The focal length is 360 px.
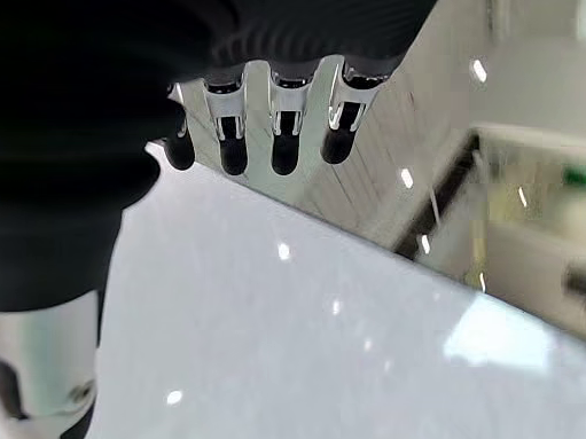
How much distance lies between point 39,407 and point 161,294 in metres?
0.538

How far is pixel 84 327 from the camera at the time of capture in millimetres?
65

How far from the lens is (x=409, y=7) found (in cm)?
8.0

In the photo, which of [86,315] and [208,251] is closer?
[86,315]

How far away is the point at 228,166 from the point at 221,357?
365 millimetres

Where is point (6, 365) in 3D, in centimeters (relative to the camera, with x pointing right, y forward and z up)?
(-5.4, 6.1, -2.7)

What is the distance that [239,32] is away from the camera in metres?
0.073

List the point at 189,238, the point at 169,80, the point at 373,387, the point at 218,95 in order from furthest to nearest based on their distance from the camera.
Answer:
the point at 189,238 → the point at 373,387 → the point at 218,95 → the point at 169,80

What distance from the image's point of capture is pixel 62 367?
0.065 metres

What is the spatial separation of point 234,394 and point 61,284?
0.468 m

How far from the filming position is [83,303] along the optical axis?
6.3 centimetres

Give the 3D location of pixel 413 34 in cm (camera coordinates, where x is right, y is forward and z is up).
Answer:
(2.7, 9.1, 4.1)

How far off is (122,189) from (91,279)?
0.060 feet

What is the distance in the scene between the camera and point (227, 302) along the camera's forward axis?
0.547 m

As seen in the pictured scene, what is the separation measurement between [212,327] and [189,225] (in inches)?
8.03

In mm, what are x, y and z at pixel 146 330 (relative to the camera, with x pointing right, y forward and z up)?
(-231, 537, -175)

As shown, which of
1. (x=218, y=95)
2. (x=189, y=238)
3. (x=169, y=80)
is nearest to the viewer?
(x=169, y=80)

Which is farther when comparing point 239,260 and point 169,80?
point 239,260

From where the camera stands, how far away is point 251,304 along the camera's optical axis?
538 millimetres

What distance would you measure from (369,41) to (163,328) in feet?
1.770

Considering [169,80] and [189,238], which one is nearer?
[169,80]

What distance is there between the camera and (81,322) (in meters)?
0.064

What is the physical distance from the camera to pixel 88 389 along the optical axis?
76mm
